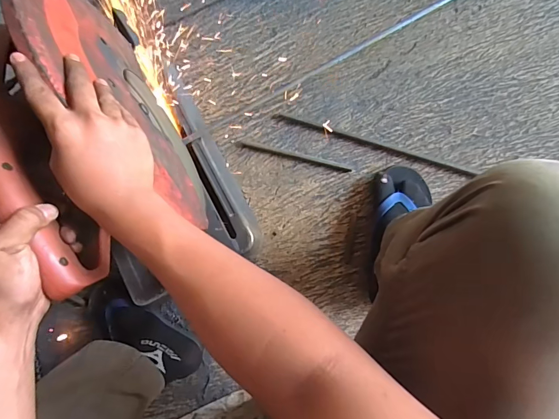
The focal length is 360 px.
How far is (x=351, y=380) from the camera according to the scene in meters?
0.225

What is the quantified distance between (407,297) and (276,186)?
46.7cm

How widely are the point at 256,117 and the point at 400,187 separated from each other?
0.312 m

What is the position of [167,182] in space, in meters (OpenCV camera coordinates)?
(-0.130, -0.031, 0.420)

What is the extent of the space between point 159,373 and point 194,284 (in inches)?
15.73

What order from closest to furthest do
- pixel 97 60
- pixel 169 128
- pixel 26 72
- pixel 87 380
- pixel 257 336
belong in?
pixel 257 336 < pixel 26 72 < pixel 97 60 < pixel 87 380 < pixel 169 128

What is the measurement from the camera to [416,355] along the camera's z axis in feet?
0.858

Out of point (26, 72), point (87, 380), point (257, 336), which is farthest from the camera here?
point (87, 380)

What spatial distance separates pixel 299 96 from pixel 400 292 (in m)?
0.529

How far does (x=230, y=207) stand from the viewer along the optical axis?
0.653 meters

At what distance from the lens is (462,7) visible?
2.295 feet

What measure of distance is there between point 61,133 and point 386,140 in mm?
555

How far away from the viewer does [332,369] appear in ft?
0.761

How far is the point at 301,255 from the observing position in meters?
0.692

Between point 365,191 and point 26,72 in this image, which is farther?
point 365,191

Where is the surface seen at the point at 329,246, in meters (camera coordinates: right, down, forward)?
(0.095, 0.070, 0.688)

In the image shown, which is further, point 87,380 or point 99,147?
point 87,380

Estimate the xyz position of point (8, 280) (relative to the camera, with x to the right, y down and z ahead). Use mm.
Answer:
(-217, 57, 292)

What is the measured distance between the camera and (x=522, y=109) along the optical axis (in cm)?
66.0

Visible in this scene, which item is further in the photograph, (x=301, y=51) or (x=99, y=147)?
(x=301, y=51)

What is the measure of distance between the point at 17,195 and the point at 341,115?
0.551 meters

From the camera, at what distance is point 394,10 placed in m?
0.714

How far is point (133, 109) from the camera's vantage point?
0.426 metres
